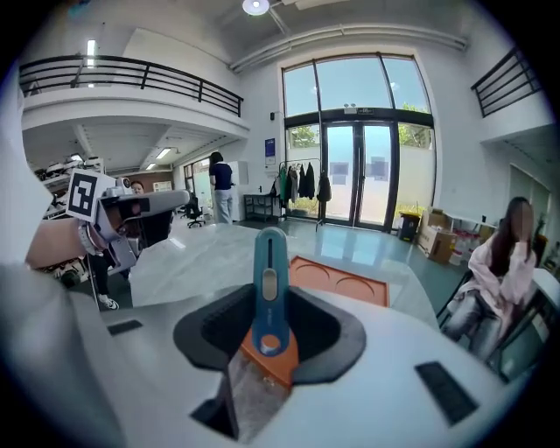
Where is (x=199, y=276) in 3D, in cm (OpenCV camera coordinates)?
(-24.7, 17.3, 38.0)

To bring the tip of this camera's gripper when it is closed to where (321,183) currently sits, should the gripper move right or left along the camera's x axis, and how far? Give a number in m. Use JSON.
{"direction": "right", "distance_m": 0.980}

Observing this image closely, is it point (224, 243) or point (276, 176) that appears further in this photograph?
point (276, 176)

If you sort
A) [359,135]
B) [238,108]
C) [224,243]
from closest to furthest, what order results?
1. [224,243]
2. [359,135]
3. [238,108]

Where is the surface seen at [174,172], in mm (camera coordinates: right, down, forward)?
(-5118, -2599, 5475)

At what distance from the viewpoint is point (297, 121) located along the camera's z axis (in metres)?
2.67

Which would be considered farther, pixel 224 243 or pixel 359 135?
pixel 359 135

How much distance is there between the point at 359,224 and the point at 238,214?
3.04m

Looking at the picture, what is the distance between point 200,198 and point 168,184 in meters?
2.42

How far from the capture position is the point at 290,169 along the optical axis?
2772 millimetres

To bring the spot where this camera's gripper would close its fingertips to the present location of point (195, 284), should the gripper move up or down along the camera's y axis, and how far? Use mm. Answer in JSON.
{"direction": "down", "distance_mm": 131}

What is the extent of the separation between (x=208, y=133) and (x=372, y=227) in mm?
4838

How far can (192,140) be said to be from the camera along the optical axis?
322.7cm

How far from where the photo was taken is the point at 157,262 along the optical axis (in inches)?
16.97

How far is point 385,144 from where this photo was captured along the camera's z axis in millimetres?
2013

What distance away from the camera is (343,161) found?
101.39 inches

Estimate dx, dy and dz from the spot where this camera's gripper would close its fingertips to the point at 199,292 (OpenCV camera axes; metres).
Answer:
(-0.207, 0.139, 0.208)

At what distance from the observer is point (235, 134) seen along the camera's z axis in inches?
114.11

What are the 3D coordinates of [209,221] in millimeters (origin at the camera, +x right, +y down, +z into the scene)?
(-2303, -80, 4315)

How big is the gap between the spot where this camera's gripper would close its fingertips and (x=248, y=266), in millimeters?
362

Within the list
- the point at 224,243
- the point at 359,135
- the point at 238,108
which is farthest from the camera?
the point at 238,108

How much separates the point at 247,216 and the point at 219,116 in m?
2.63

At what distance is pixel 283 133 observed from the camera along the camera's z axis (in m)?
2.86

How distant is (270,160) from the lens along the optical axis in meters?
3.07

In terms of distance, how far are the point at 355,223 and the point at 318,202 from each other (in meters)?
1.02

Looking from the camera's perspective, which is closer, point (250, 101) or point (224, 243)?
point (224, 243)

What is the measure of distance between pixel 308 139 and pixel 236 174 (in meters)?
2.01
